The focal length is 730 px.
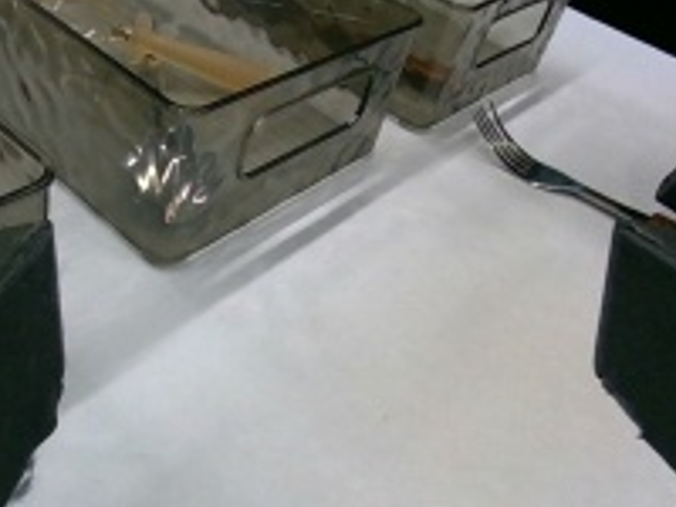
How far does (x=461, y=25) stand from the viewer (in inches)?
14.33

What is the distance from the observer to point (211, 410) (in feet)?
0.812

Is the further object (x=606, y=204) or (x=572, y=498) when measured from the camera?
(x=606, y=204)

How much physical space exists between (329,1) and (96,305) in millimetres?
193

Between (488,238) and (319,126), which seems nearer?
(488,238)

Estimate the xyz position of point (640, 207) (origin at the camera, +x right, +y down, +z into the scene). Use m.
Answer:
(0.162, -0.025, 0.410)

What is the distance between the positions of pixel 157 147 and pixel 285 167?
0.243 ft

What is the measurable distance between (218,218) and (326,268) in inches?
2.03

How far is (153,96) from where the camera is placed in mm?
239

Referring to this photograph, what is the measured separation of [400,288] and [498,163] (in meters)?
0.129

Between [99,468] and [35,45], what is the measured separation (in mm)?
162

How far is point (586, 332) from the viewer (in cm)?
32.4

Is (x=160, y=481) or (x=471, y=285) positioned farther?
(x=471, y=285)

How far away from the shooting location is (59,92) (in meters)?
0.276

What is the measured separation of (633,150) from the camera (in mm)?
457

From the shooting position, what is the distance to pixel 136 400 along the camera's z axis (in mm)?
243

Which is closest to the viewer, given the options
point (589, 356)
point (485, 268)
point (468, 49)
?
point (589, 356)

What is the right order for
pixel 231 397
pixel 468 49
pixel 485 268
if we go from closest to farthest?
pixel 231 397, pixel 485 268, pixel 468 49

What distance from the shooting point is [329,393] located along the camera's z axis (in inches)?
10.47

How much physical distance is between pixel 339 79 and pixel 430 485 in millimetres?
159

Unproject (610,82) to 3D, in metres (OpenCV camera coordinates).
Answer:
(0.188, -0.120, 0.522)

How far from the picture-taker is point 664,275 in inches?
3.52

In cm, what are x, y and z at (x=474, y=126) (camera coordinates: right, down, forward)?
(7.8, -7.4, 43.0)
